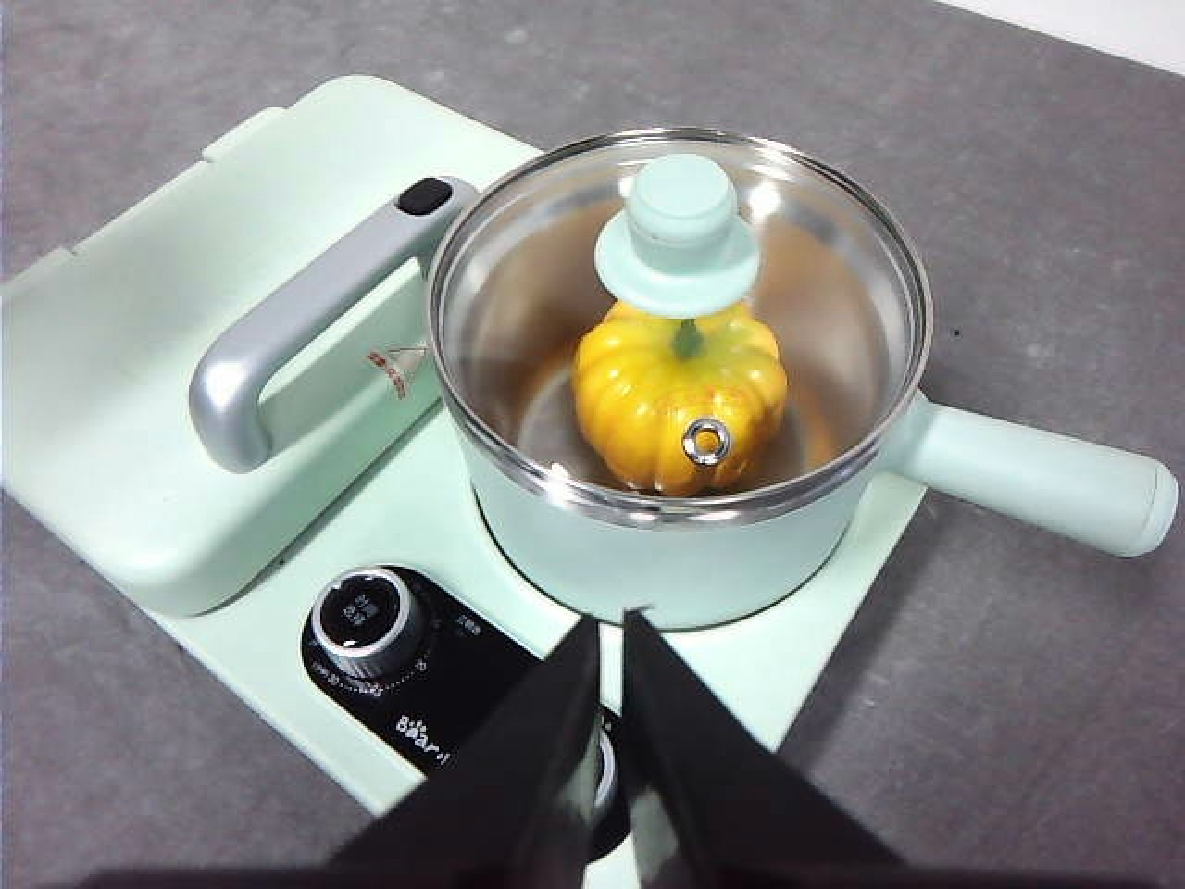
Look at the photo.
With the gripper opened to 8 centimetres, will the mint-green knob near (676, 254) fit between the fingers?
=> yes
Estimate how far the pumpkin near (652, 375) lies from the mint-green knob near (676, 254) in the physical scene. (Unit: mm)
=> 68 millimetres
